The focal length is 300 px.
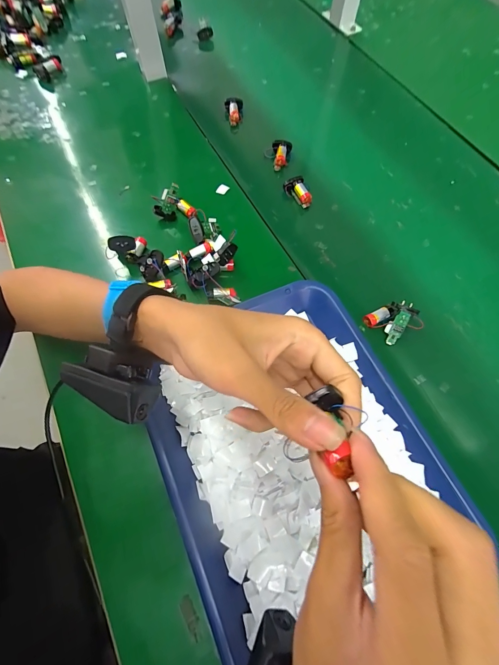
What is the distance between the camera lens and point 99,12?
674 millimetres

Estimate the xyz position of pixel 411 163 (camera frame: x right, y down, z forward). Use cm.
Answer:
(27.4, -28.5, 51.7)

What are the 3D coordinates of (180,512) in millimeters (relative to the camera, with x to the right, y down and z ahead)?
(-67, 175, 295)

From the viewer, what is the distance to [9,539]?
9.58 inches

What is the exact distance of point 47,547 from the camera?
0.26 m

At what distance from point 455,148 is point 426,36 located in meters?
0.32

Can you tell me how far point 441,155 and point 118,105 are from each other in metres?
0.59

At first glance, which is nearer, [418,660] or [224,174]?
[418,660]

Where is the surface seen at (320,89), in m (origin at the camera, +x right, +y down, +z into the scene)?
(0.138, -0.471, 0.593)

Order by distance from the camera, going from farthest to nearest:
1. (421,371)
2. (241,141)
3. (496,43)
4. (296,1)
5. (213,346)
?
(296,1)
(496,43)
(241,141)
(421,371)
(213,346)

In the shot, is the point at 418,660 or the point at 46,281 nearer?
the point at 418,660

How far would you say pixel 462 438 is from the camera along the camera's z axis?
0.34 metres

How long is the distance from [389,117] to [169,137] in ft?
1.33

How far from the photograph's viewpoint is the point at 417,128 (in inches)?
22.30

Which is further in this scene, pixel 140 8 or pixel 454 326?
pixel 140 8

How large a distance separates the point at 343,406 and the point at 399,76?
30.57 inches

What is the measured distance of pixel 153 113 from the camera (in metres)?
0.55

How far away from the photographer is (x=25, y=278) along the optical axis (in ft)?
0.95

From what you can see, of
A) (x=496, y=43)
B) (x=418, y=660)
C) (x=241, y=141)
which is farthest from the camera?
(x=496, y=43)

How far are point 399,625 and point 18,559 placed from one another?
0.29 meters

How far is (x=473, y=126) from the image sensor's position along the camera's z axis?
574mm

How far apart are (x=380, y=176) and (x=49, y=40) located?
0.71 metres

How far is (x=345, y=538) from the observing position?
132 millimetres
